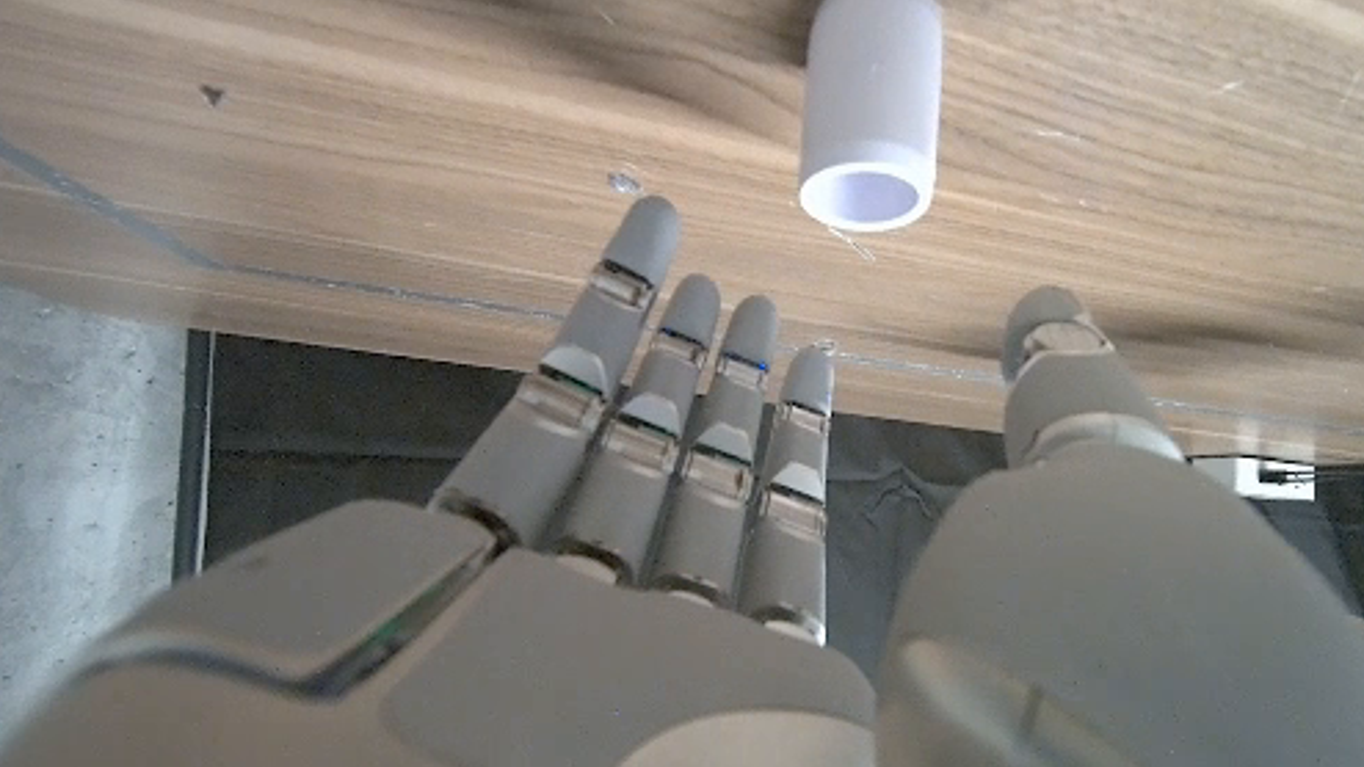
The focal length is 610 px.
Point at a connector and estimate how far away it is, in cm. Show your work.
Position in the image: (871, 100)
Opposite edges: (803, 99), (938, 108)
Size in pixels = sqrt((938 - 803)^2 + (108 - 99)^2) = 135 px
Real size: about 3.1 cm
Depth = focal length * real size / size in pixels = 610 * 3.1 / 135 = 14.0 cm
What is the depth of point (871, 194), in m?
0.160
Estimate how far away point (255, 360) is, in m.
0.642
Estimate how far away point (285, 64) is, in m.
0.191
